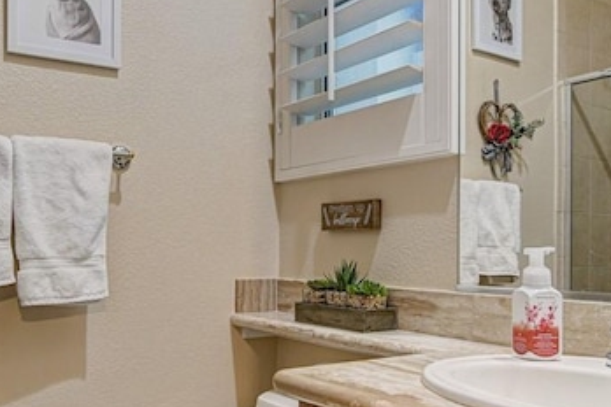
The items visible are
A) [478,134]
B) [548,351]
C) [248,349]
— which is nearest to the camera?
[548,351]

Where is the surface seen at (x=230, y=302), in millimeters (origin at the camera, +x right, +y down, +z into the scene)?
(-224, 295, 1730)

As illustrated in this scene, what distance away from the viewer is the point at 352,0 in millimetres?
1704

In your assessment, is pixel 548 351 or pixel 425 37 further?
pixel 425 37

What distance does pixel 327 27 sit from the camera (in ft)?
5.49

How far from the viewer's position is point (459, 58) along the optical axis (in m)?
1.40

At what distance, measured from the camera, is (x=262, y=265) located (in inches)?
71.5

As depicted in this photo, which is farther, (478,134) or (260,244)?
(260,244)

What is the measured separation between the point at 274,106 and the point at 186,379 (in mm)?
868

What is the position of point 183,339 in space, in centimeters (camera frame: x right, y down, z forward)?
(-35, 38, 162)

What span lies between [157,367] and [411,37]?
1064 millimetres

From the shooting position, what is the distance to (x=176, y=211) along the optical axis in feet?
5.35

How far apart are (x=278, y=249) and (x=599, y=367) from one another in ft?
3.43

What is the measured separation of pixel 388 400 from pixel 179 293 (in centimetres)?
95

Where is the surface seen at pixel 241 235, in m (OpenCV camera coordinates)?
(-0.20, 0.10, 1.77)

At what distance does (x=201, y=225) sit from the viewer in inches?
66.1

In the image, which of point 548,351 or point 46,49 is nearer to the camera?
point 548,351

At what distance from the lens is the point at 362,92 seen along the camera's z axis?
1.58 metres

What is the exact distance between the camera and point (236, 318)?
5.55 feet

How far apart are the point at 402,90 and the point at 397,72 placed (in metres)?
0.07

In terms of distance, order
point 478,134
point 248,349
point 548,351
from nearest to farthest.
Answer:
point 548,351
point 478,134
point 248,349

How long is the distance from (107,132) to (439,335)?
97 cm

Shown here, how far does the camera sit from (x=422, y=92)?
145 centimetres
